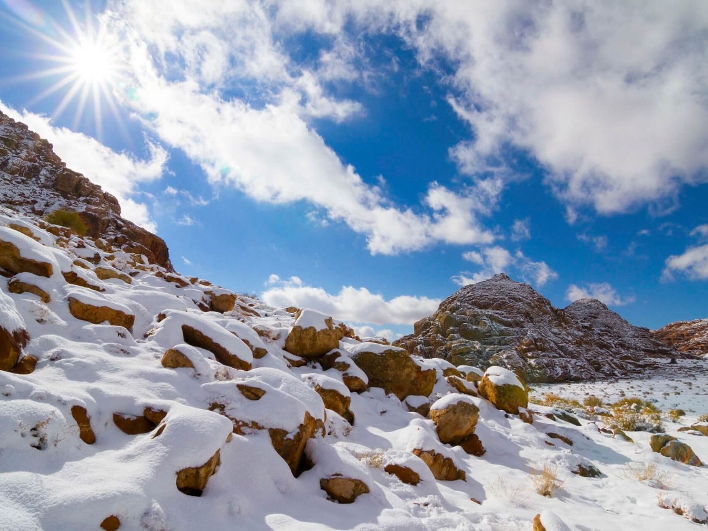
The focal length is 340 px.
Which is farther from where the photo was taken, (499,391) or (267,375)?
(499,391)

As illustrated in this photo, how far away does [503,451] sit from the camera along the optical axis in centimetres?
924

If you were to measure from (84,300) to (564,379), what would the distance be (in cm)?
4362

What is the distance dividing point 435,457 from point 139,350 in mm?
6008

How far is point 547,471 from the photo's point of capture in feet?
23.6

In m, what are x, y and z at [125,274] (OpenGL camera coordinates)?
(-8.08, -0.32, -12.41)

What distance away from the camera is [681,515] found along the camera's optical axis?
19.7ft

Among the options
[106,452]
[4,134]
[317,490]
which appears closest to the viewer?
[106,452]

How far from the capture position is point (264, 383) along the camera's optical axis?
19.3 ft

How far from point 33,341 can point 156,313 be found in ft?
11.8

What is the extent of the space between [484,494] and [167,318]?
291 inches

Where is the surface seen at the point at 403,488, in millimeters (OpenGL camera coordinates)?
(793, -3567, -5488)

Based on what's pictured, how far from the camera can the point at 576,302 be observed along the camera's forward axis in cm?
7152

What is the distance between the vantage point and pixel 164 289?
13473 mm

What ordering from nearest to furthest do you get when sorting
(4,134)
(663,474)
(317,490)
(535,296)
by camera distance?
(317,490)
(663,474)
(4,134)
(535,296)

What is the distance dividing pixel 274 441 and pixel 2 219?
10152mm

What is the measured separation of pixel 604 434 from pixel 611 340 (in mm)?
53195

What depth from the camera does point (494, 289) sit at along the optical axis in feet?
192

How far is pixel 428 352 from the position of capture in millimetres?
45363

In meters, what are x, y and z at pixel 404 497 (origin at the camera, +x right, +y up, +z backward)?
(0.79, -3.58, -5.30)

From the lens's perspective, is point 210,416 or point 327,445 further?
point 327,445

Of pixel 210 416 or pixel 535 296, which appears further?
pixel 535 296

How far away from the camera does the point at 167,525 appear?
3.33m
